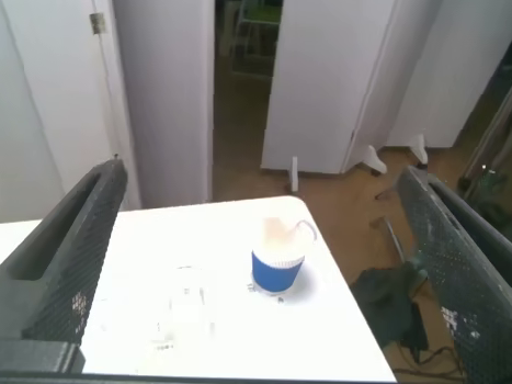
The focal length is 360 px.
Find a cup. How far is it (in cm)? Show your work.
Location: (286, 240)
Endpoints: (266, 290), (291, 226)
Apparent size = sqrt((291 - 266)^2 + (290 - 226)^2) = 69 px
Actual size ≈ 9.1 cm
Depth = focal length * actual size / apparent size = 360 * 9.1 / 69 = 47.5 cm
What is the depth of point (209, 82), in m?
1.07
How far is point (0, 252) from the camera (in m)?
0.51
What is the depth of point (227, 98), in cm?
236.2
